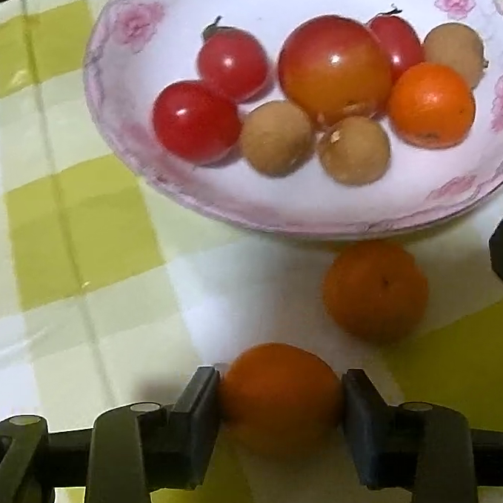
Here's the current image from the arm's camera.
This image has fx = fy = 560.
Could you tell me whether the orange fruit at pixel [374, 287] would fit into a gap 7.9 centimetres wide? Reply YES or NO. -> YES
